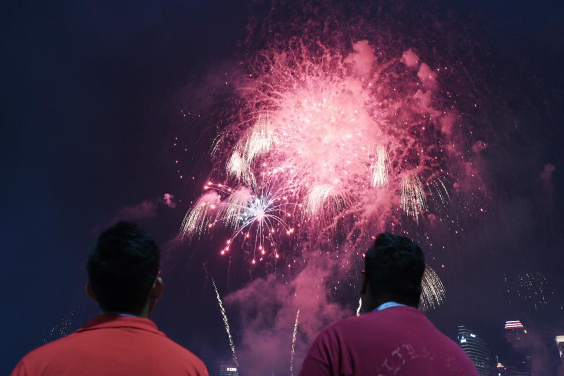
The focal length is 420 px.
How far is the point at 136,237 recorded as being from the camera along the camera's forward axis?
2.56 m

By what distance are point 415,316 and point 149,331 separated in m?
1.62

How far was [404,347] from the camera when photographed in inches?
95.8

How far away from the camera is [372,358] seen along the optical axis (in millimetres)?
2355

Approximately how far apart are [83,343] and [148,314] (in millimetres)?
485

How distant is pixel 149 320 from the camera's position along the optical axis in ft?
7.82

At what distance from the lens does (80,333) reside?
2.14 m

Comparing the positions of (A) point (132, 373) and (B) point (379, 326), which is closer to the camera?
(A) point (132, 373)

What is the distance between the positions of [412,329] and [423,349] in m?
0.13

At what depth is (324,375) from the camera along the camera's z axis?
2305 mm

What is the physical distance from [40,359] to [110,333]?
321 mm

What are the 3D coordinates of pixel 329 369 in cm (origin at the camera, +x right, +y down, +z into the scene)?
(26, 101, 233)

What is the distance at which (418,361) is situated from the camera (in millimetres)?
2418

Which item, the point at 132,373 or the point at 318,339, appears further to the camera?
the point at 318,339

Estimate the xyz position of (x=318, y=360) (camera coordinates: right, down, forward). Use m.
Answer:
(0.20, 0.97, 2.35)

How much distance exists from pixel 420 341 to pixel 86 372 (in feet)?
6.04

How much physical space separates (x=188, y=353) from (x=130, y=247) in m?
0.71

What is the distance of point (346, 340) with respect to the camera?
241 cm

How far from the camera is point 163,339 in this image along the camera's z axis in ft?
7.57

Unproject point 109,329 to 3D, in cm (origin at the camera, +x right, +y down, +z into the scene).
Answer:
(-90, 74, 218)
